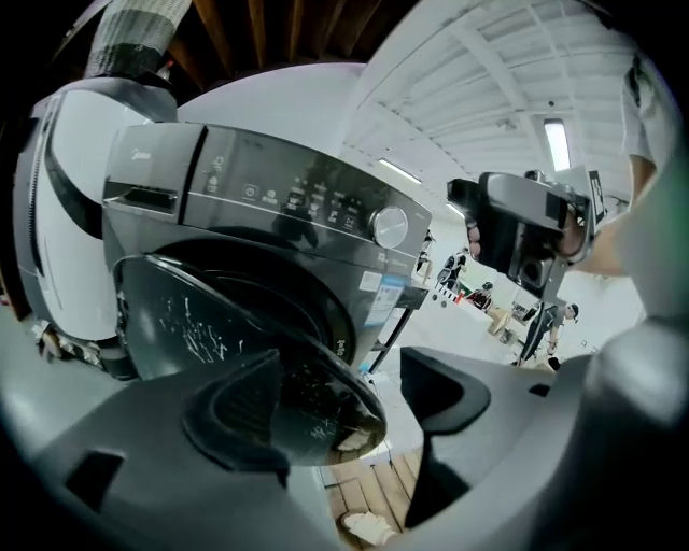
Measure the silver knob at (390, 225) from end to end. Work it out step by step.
Real size ≈ 6.3 cm
Opposite edges: (390, 207), (390, 248)
Size in the image = 248 − 207 = 41 px
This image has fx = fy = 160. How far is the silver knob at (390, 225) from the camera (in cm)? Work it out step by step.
Distance = focal length × real size ÷ size in the image = 160 × 6.3 ÷ 41 = 24.6 cm
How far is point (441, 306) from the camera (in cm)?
231.0
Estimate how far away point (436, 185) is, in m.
4.002
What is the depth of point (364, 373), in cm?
123.7
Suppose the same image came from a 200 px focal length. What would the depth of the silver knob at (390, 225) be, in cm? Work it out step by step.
Distance = focal length × real size ÷ size in the image = 200 × 6.3 ÷ 41 = 30.7 cm
